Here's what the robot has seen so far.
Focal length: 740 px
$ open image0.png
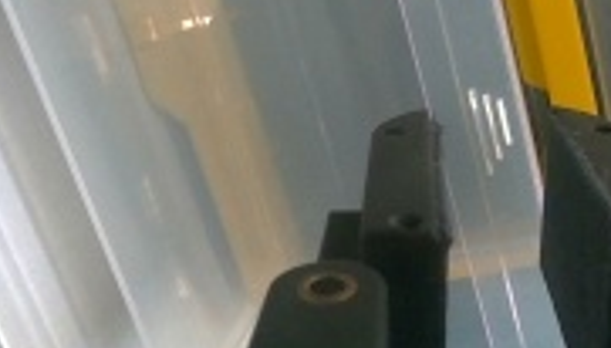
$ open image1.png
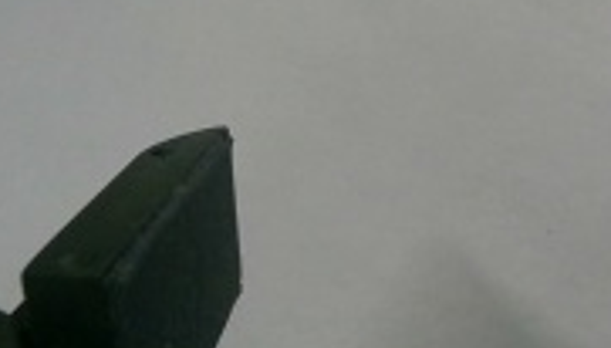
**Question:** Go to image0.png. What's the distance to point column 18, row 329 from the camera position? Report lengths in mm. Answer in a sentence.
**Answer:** I'd estimate 158 mm.

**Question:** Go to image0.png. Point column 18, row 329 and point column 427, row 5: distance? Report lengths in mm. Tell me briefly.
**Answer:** Straight line: 111 mm.

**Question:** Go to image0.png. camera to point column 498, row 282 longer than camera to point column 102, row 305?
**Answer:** No

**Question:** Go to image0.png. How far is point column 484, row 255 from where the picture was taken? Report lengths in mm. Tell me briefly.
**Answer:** Approximately 99 mm.

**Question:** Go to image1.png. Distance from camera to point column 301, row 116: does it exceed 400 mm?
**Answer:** No

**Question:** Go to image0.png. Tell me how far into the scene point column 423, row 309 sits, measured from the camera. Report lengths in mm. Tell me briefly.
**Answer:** Roughly 79 mm.

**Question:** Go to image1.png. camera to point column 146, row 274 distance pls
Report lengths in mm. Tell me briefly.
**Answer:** 75 mm from the camera.

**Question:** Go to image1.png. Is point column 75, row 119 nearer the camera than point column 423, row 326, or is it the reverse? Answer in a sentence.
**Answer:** That would be point column 423, row 326.

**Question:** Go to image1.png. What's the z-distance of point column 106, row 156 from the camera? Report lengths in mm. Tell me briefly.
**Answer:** Estimated at 161 mm.

